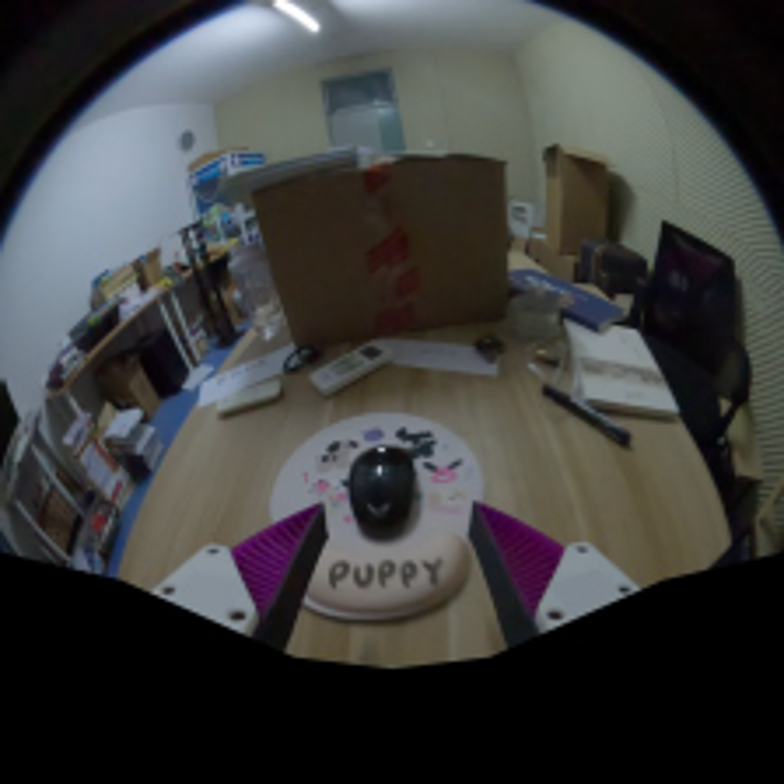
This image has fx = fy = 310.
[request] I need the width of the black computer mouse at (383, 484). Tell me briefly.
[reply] About 5.8 cm across.
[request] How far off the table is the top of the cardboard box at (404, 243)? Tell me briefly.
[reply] Its top is 29.8 cm up.
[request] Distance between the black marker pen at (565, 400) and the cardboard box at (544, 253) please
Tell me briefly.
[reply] They're about 219.1 cm apart.
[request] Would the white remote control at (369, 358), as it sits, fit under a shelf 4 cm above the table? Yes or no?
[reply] yes
